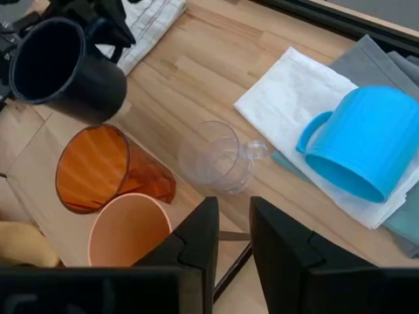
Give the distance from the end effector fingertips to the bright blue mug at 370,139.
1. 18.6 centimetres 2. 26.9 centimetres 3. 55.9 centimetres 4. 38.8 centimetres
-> 1. 18.6 centimetres
